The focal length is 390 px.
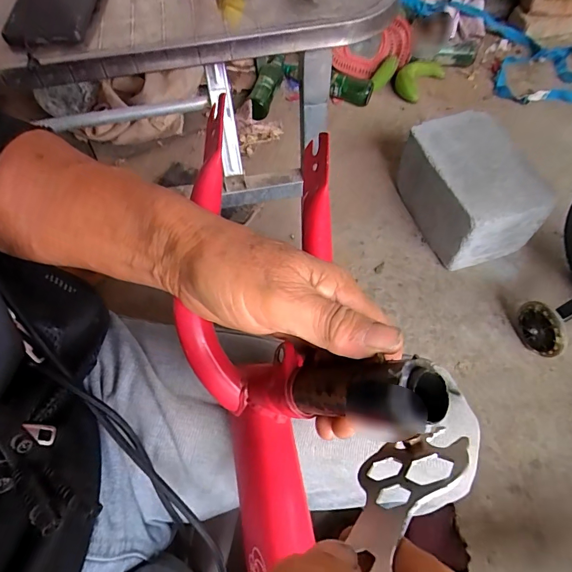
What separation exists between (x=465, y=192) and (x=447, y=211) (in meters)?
0.052

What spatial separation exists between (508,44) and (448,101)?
0.952 feet

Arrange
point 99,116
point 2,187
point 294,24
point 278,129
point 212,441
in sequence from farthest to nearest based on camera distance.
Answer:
point 278,129
point 99,116
point 294,24
point 212,441
point 2,187

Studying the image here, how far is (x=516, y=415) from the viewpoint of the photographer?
0.745 meters

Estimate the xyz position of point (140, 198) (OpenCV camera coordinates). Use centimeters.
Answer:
(-8.3, -5.0, 22.5)

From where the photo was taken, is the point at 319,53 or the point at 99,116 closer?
the point at 319,53

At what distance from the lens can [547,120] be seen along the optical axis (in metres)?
1.082

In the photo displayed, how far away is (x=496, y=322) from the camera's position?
829 millimetres

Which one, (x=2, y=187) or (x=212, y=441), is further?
(x=212, y=441)

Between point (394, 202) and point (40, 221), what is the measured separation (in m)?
0.876

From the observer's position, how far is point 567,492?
0.677 m

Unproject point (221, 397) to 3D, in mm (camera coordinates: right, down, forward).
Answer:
(-46, 79, 280)

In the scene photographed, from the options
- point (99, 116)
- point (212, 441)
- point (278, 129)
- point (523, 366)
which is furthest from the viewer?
point (278, 129)

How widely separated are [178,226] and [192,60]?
0.865 ft

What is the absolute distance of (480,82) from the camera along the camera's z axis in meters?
1.155

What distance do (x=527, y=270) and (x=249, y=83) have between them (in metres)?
0.865

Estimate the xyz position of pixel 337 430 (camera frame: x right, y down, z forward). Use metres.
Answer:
(0.028, 0.078, 0.214)

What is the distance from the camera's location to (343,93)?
1.125 m

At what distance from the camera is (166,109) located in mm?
516

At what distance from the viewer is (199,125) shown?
1099 mm

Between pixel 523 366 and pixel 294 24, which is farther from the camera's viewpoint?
pixel 523 366

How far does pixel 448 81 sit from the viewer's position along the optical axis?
1.101m

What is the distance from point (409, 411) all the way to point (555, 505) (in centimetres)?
72.4
